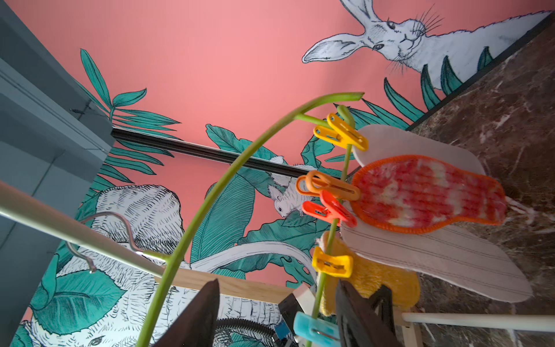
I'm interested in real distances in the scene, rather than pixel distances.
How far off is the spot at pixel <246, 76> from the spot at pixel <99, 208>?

Close to 67.4 centimeters.

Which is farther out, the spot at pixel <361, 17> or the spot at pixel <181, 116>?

Probably the spot at pixel <181, 116>.

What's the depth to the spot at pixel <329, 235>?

Roughly 17.8 centimeters from the viewpoint.

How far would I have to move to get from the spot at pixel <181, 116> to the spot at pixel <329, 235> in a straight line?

Just about 63.8 centimeters.

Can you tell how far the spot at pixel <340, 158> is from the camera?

It's roughly 69.0 centimeters from the lens.

